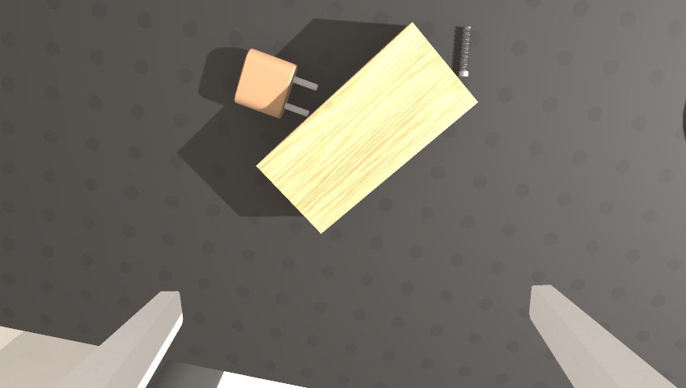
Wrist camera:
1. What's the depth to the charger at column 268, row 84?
around 0.325 m
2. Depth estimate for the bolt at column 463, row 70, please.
around 0.329 m
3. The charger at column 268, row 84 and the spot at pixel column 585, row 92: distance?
around 0.217 m
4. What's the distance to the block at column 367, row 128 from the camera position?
around 0.311 m
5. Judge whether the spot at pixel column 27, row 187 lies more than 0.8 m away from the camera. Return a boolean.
false
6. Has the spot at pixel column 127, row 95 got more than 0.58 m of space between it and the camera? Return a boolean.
false
